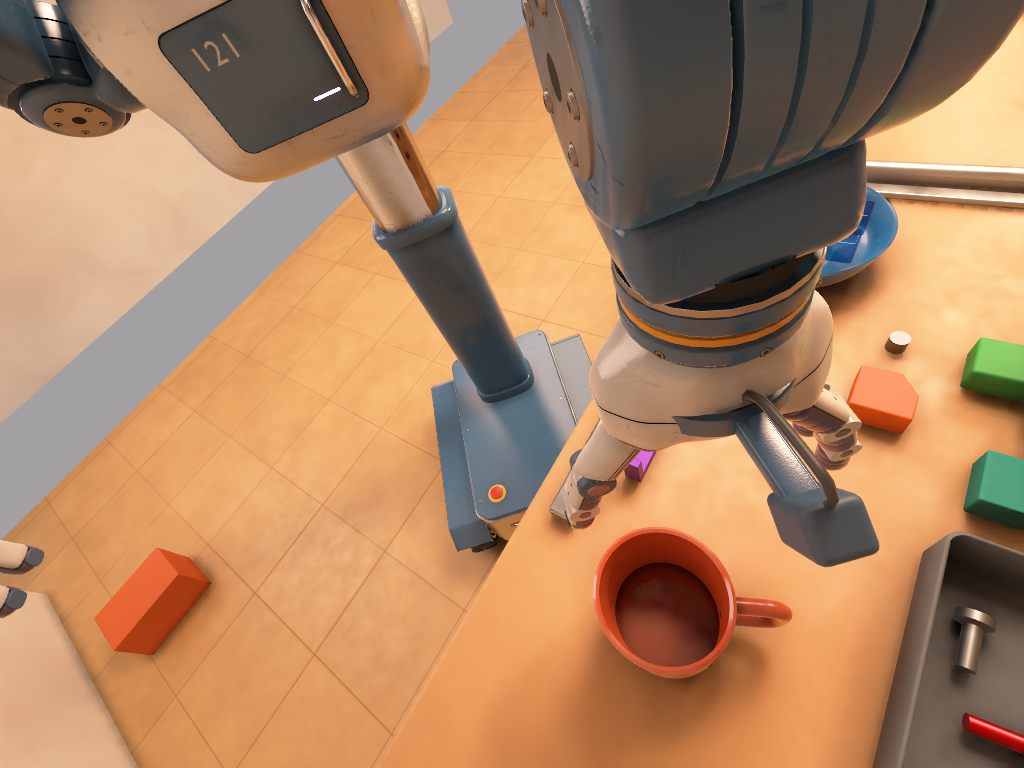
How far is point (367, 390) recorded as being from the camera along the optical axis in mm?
1936

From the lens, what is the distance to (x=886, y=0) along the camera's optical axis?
0.07 meters

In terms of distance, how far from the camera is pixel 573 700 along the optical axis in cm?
35.9

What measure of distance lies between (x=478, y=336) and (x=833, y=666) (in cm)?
92.5

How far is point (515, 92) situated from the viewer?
10.120 ft

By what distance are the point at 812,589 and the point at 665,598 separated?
108 millimetres

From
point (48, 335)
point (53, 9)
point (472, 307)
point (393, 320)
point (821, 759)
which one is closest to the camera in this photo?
point (821, 759)

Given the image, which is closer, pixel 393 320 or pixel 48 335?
pixel 393 320

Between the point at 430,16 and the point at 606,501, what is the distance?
499.0cm

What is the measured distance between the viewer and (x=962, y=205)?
1.648 feet

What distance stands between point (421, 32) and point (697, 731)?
77.3 cm

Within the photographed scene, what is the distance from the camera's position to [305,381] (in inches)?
82.05

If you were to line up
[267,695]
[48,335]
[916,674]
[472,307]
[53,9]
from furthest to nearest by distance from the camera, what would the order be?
[48,335] > [267,695] > [472,307] > [53,9] > [916,674]

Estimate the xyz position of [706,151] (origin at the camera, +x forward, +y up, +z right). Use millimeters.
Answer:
(80, 40, 33)

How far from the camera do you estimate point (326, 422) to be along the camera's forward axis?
1903 mm

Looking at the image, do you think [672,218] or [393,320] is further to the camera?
[393,320]

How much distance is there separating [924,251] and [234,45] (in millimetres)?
721

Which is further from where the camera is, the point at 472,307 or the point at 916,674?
the point at 472,307

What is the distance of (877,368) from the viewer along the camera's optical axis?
406mm

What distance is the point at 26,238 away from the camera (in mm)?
2525

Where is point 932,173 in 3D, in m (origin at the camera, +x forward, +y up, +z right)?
(0.511, 0.231, 0.461)

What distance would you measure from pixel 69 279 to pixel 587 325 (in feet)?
9.96

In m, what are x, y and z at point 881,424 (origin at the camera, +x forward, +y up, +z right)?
(0.396, -0.034, 0.314)
